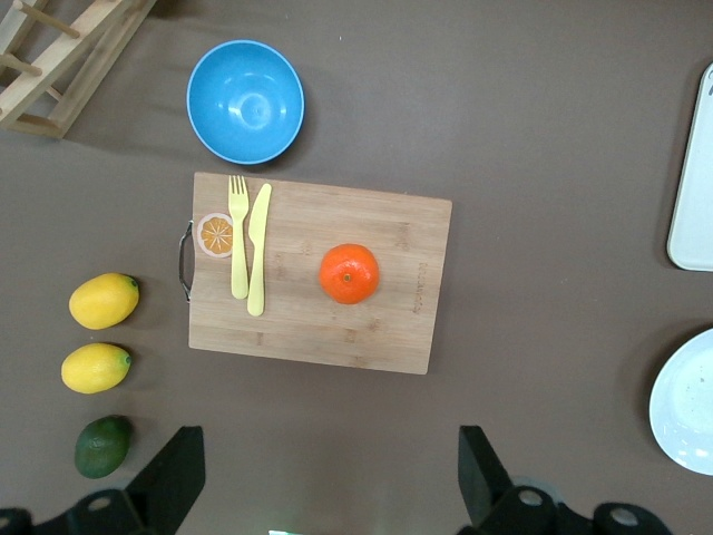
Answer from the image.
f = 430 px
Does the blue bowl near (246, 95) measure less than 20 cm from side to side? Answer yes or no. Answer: Yes
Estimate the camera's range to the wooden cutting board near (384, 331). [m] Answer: 0.583 m
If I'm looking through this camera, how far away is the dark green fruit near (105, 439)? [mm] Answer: 573 mm
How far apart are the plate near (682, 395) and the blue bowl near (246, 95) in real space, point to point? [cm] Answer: 71.2 cm
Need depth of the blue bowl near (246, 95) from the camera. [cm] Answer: 53.0 cm
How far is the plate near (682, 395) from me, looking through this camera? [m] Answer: 0.599 m
